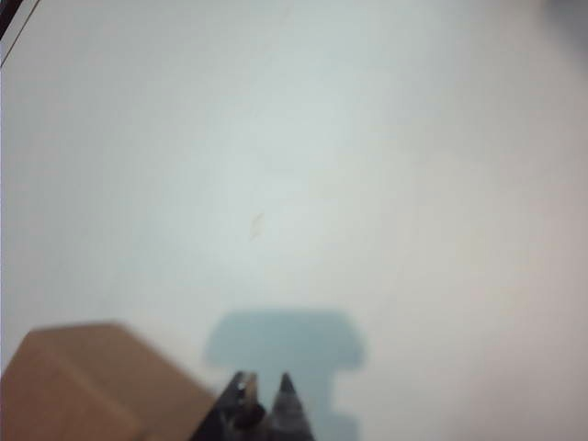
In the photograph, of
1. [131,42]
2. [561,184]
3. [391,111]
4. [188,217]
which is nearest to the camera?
[561,184]

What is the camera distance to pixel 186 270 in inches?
10.05

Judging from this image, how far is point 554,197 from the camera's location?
0.210 m

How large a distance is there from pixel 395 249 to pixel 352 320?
0.148ft

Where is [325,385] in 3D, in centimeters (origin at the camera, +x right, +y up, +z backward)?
(1.3, -8.8, -22.4)

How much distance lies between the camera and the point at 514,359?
0.205m

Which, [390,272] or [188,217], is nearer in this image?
[390,272]

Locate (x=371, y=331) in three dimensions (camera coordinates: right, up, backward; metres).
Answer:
(0.037, -0.059, -0.223)

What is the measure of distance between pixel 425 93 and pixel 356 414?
0.582ft

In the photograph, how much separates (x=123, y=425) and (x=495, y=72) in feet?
0.817

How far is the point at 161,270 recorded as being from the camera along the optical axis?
259mm

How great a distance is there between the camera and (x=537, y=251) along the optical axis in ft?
0.686

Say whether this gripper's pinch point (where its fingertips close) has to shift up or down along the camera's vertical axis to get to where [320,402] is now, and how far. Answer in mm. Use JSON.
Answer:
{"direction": "down", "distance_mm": 59}

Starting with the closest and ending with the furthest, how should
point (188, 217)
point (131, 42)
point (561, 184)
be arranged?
1. point (561, 184)
2. point (188, 217)
3. point (131, 42)

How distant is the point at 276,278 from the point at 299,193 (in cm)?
5.2

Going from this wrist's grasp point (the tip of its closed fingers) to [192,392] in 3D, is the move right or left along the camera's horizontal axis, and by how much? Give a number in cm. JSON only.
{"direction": "left", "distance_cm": 5.0}

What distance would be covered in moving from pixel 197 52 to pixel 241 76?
0.038 meters

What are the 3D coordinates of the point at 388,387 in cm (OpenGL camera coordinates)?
(4.5, -8.6, -21.7)

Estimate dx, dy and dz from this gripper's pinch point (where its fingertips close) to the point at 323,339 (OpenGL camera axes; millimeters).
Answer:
(21, -27, -133)

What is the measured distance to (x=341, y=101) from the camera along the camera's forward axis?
0.246m

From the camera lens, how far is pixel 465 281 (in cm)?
21.5

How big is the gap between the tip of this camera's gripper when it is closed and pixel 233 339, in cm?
15.2

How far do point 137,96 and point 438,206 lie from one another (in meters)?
0.209

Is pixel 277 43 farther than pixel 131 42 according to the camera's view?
No

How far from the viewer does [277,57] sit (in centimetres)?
26.1

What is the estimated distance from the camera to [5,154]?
1.010ft

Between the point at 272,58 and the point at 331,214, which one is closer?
the point at 331,214
